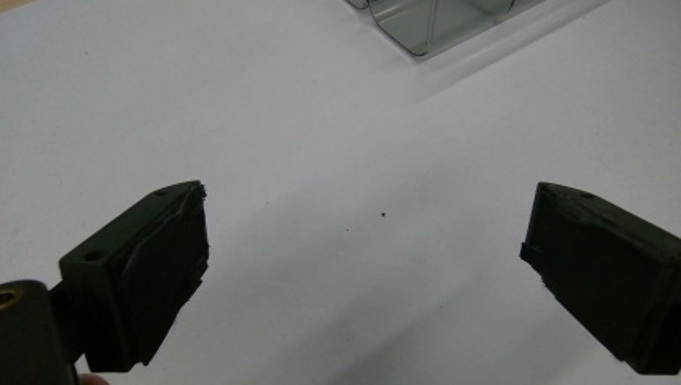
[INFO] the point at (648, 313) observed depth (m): 0.062
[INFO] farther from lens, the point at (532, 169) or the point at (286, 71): point at (286, 71)
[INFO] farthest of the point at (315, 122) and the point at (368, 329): point at (315, 122)
